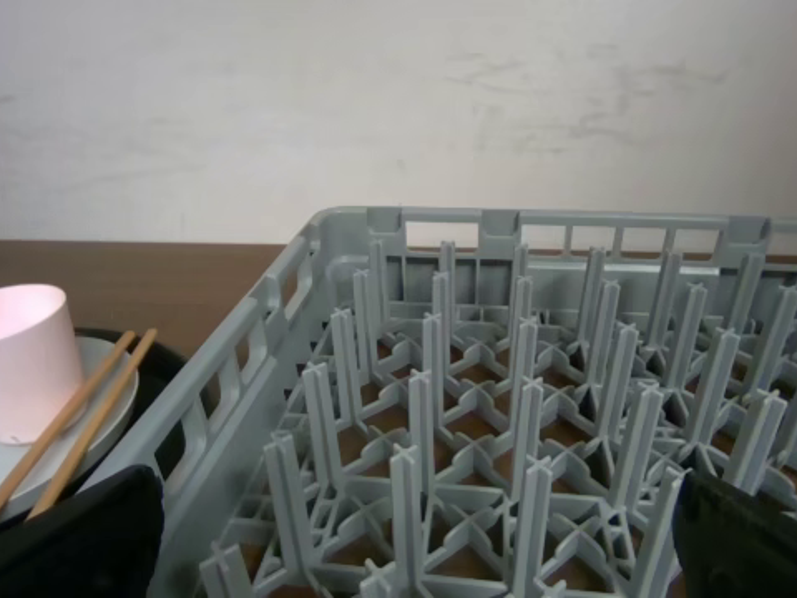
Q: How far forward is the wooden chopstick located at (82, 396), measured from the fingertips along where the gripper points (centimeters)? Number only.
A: 21.5
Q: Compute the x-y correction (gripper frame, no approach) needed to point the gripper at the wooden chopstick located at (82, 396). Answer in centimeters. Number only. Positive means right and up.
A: [-21.7, -13.0]
